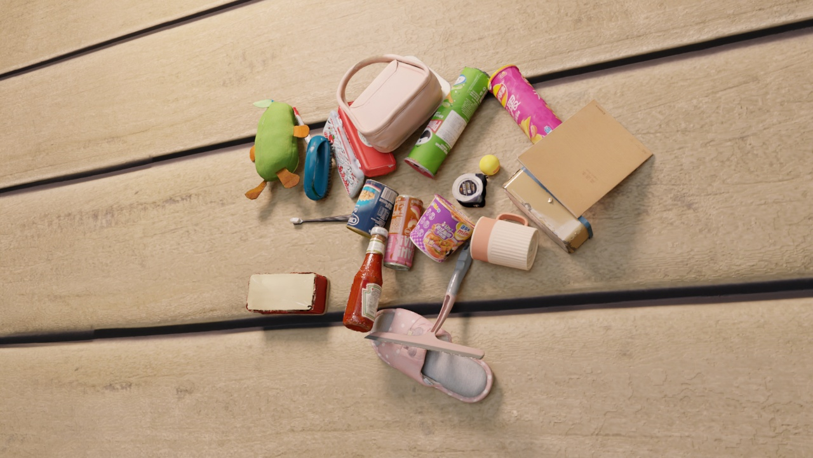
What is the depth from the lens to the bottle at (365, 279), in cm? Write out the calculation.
Edges: (383, 227), (355, 331)
True span across the line of sight ~ 20.6 cm
Span in pixels = sqrt((383 - 355)**2 + (331 - 227)**2) = 108 px
Focal length ~ 580 px
Distance from the camera = focal length * true span / span in pixels = 580 * 20.6 / 108 = 110.6 cm
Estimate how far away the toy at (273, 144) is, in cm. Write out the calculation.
Edges: (275, 101), (255, 198)
True span across the line of sight ~ 22.9 cm
Span in pixels = sqrt((275 - 255)**2 + (198 - 101)**2) = 99 px
Distance from the camera = focal length * true span / span in pixels = 580 * 22.9 / 99 = 134.2 cm
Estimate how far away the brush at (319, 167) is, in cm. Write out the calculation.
Edges: (320, 135), (313, 200)
True span across the line of sight ~ 14.3 cm
Span in pixels = sqrt((320 - 313)**2 + (200 - 135)**2) = 65 px
Distance from the camera = focal length * true span / span in pixels = 580 * 14.3 / 65 = 127.6 cm
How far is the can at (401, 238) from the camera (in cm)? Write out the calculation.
Edges: (411, 195), (395, 269)
True span across the line of sight ~ 15.2 cm
Span in pixels = sqrt((411 - 395)**2 + (269 - 195)**2) = 76 px
Distance from the camera = focal length * true span / span in pixels = 580 * 15.2 / 76 = 116.0 cm
